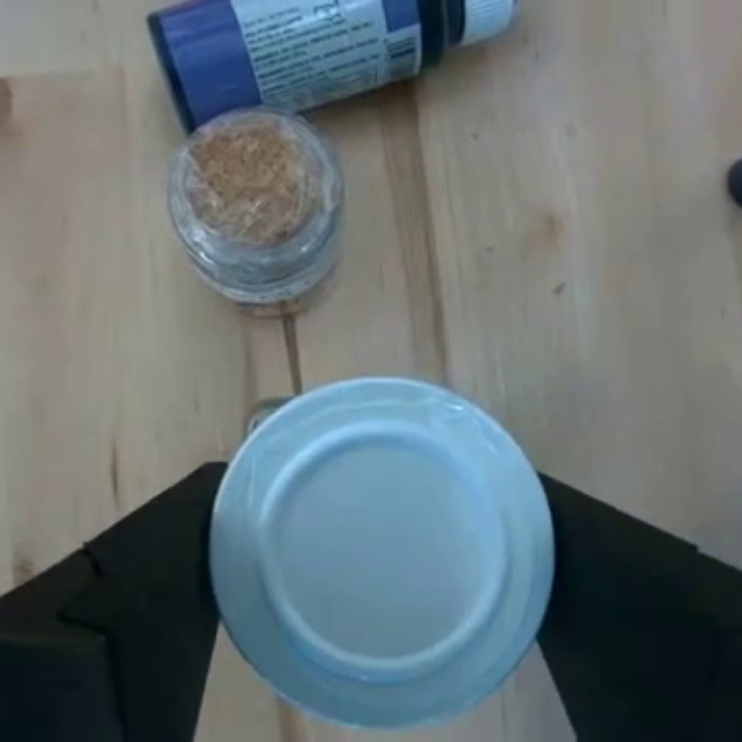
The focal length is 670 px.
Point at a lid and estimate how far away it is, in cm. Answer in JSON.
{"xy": [382, 543], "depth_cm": 8.4}
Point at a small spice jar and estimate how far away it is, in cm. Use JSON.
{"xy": [254, 196], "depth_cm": 13.9}
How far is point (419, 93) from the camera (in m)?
0.202
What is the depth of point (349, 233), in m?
0.199
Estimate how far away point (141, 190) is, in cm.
20.0
